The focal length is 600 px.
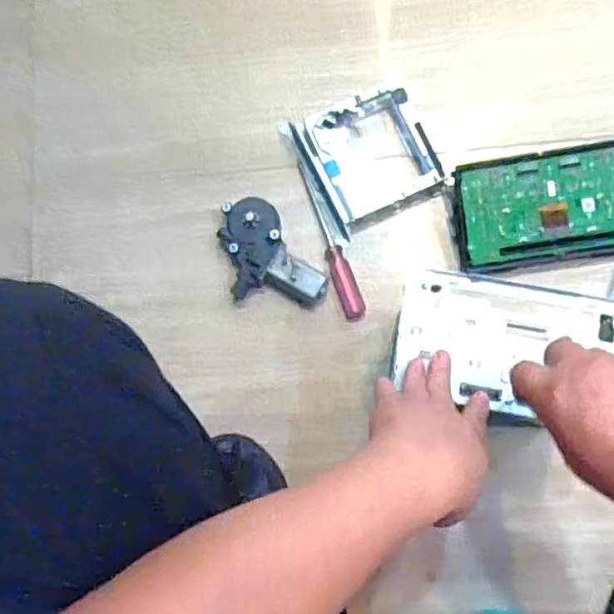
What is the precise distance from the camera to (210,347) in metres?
0.700

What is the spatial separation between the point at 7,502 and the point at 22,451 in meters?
0.030

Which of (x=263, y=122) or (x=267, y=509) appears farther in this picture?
(x=263, y=122)

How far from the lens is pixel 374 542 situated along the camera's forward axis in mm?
316

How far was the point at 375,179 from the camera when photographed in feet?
2.359

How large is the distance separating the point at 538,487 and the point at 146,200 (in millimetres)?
582

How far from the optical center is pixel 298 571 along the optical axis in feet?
0.927

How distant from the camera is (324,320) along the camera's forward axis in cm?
70.3

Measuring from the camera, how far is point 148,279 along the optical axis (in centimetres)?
74.4

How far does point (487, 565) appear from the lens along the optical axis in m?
0.642

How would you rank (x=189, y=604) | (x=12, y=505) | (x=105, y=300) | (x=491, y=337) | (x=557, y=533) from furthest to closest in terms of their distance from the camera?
(x=105, y=300), (x=557, y=533), (x=491, y=337), (x=12, y=505), (x=189, y=604)

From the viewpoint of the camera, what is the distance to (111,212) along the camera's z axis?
2.540 ft

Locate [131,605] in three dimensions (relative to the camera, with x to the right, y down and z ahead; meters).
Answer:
(-0.076, 0.129, 0.260)

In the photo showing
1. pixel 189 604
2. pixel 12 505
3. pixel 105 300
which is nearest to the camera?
pixel 189 604

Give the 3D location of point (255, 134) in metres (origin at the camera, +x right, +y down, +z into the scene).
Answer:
(-0.067, -0.223, 0.778)

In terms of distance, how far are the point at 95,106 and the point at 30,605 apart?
63.3cm

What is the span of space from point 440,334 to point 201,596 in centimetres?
32.7

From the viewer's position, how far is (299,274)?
684 mm

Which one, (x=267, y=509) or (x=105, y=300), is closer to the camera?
(x=267, y=509)

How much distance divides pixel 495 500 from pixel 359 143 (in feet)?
1.444

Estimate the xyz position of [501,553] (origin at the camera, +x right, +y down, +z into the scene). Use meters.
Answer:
(0.208, 0.264, 0.643)

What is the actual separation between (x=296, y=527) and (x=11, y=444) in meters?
0.185
